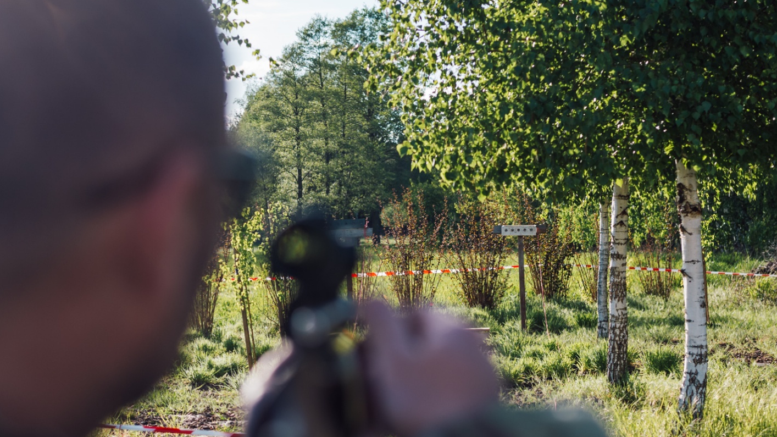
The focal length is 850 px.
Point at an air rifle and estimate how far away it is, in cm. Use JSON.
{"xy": [306, 417], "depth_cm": 51.5}
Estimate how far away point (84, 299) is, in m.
0.48
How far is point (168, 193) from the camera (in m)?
0.49
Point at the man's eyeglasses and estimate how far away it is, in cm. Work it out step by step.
Pixel: (147, 173)
Opposite edges: (87, 191), (255, 173)
Span in the image = √((255 − 87)² + (191 − 173)²) = 169 px
Actual span ≈ 10.5 cm
Distance from the camera = focal length × actual span ÷ span in the image = 850 × 10.5 ÷ 169 = 52.8 cm
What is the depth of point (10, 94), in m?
0.47
